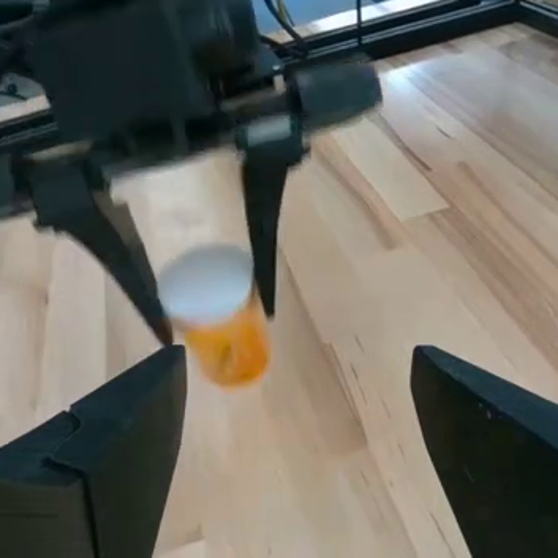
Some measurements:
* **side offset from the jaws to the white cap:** left 0.034 m
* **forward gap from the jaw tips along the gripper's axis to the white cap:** 0.116 m
